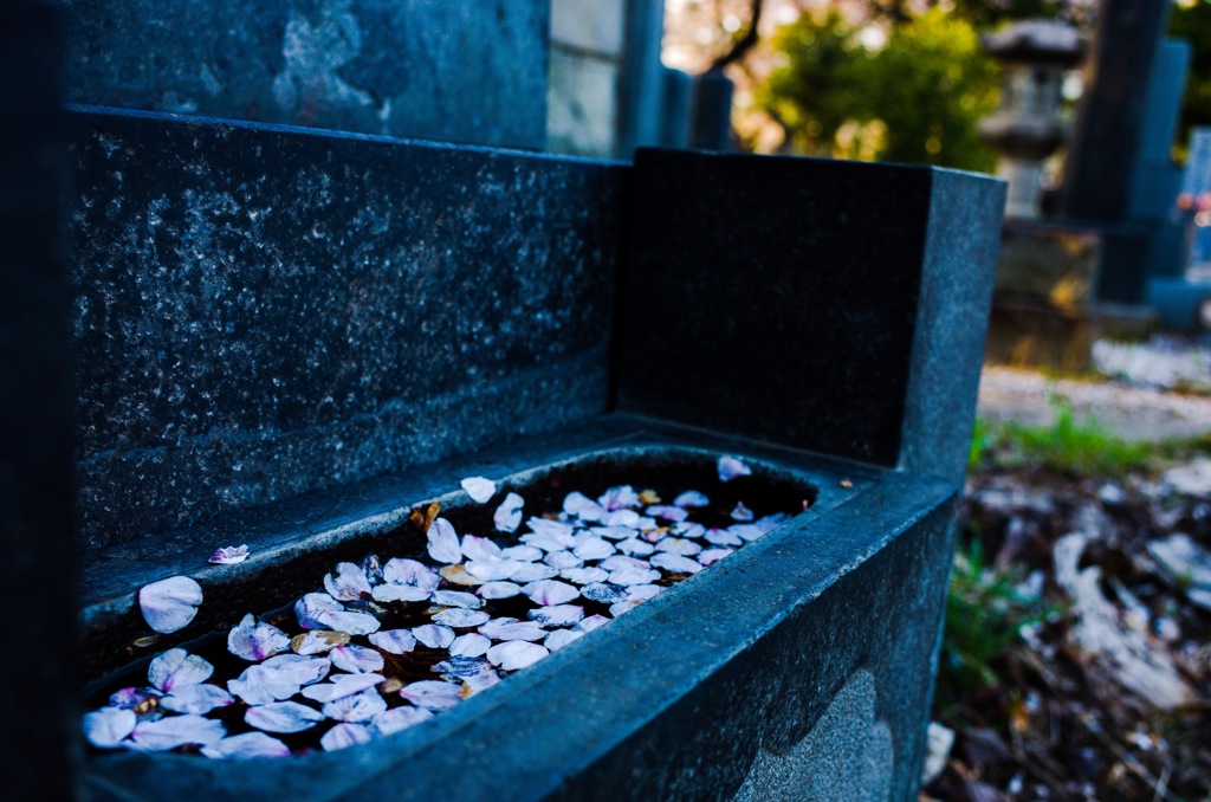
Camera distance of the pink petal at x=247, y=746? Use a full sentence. The photo places the pink petal at x=247, y=746 at a depth of 8.6 inches.
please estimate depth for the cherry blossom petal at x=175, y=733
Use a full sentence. The cherry blossom petal at x=175, y=733 is at a depth of 8.7 inches.
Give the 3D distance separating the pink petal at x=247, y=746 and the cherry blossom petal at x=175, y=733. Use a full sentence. From the pink petal at x=247, y=746 to the cherry blossom petal at x=175, y=733 it is 0.5 inches.
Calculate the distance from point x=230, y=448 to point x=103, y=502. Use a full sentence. Measured in 3D, the distance from point x=230, y=448 to point x=103, y=502 is 1.1 inches.
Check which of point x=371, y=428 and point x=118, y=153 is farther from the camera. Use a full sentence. Between point x=371, y=428 and point x=118, y=153, the one lying at greater depth is point x=371, y=428.
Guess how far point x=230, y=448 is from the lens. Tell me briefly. Point x=230, y=448 lies at roughly 11.0 inches from the camera.
